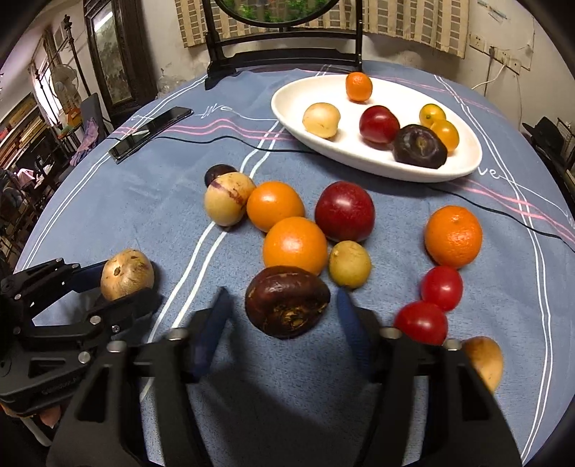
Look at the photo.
In reality, the red fruit at column 344, row 208 is 3.7 centimetres wide.
